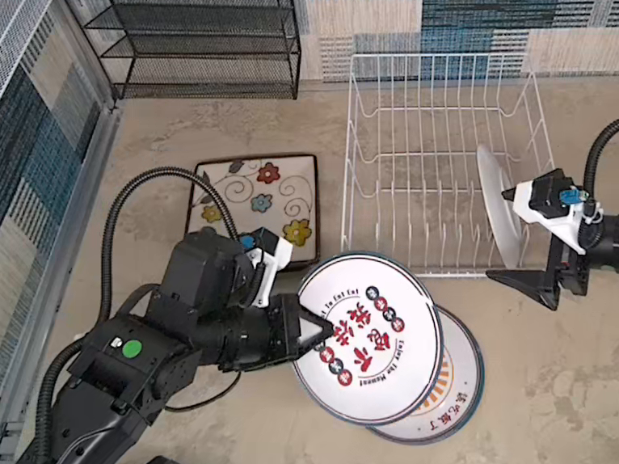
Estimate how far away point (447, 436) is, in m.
0.797
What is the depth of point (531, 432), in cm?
82.1
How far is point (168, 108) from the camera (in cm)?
120.8
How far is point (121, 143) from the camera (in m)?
1.167
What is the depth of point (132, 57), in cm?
116.4
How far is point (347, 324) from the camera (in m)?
0.731
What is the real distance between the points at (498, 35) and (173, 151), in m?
0.656
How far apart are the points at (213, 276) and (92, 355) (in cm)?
11.7
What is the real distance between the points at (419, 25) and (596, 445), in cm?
75.0
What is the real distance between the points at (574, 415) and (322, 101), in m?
0.702
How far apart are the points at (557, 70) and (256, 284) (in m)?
0.869
